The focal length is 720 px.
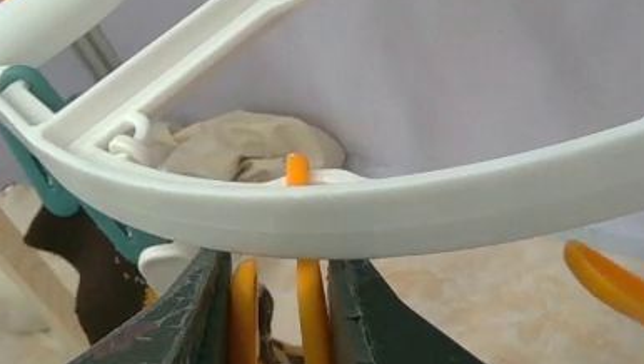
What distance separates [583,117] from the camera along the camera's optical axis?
57.7cm

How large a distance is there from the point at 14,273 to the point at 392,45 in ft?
1.19

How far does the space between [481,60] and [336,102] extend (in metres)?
0.19

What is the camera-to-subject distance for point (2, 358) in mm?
788

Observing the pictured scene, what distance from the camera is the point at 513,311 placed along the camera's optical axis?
1.968 feet

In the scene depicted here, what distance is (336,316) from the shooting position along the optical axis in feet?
0.37

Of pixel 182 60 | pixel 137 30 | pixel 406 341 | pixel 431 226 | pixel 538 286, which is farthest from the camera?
pixel 137 30

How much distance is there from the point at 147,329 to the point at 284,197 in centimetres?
3.7

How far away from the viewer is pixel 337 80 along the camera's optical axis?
72.1 cm

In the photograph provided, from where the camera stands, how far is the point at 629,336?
21.59 inches

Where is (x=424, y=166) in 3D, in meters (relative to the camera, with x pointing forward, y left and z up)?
(0.737, -0.104, 0.017)

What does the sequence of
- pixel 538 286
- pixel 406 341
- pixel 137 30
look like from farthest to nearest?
pixel 137 30, pixel 538 286, pixel 406 341

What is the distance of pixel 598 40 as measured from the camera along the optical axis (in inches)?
20.49

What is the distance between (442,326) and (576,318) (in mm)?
108

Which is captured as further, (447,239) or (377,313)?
(447,239)

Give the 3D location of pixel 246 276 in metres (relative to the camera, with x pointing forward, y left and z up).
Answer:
(0.129, 0.014, -0.017)

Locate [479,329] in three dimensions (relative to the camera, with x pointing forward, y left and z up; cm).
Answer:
(60.0, -12.9, -12.1)

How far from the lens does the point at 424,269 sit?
666 millimetres

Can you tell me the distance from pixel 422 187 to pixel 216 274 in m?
0.04

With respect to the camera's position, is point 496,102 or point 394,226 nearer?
point 394,226

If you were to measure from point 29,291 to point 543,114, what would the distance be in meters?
0.42

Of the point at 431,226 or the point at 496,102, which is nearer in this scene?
the point at 431,226

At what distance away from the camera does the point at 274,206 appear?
4.95 inches
